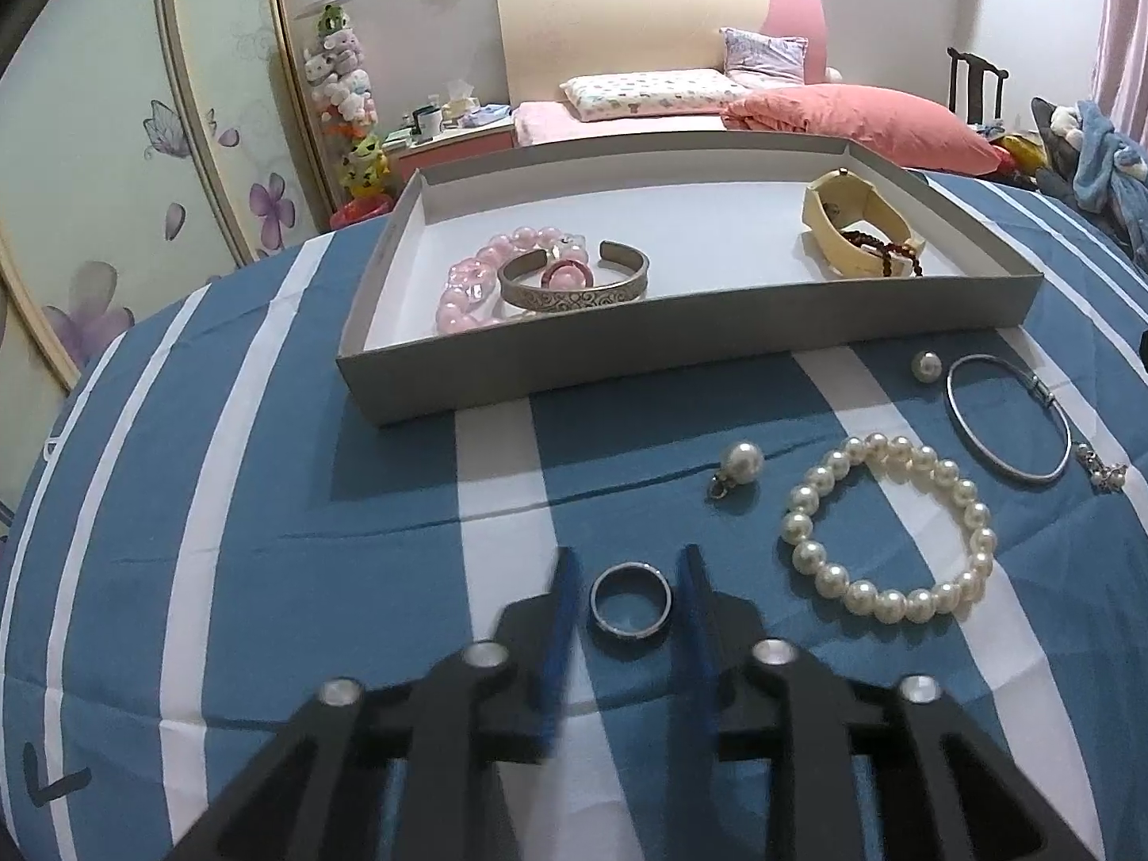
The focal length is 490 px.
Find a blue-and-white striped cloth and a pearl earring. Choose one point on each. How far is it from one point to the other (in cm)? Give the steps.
Blue-and-white striped cloth: pixel (223, 543), depth ≈ 13.3 cm
Pearl earring: pixel (742, 461), depth ≈ 14.0 cm
Gap across the image ≈ 18.9 cm
Depth gap = 14.0 - 13.3 = 0.7 cm
Straight-line distance = sqrt(gap across the image^2 + depth gap^2) = sqrt(18.9^2 + 0.7^2) = 18.9 cm
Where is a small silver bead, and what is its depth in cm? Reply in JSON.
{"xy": [809, 554], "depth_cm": 12.3}
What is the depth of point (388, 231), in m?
0.21
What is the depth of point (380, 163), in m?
1.48
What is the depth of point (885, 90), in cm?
100.3
